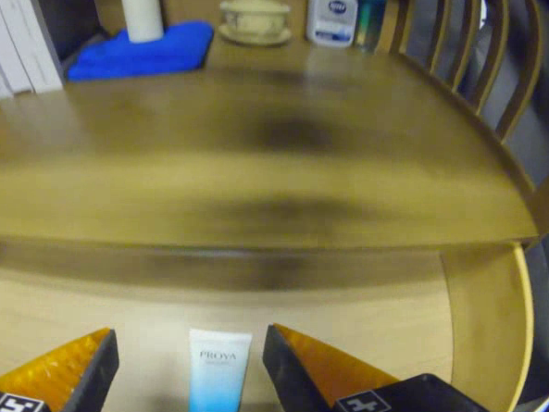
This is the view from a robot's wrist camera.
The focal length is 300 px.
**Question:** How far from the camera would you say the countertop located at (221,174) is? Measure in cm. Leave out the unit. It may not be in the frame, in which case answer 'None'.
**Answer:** 15.9

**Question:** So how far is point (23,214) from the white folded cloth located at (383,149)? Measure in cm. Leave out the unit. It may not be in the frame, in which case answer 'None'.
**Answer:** None

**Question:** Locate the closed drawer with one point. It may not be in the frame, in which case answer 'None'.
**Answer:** None

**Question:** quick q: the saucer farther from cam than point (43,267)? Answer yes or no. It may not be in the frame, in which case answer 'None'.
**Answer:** yes

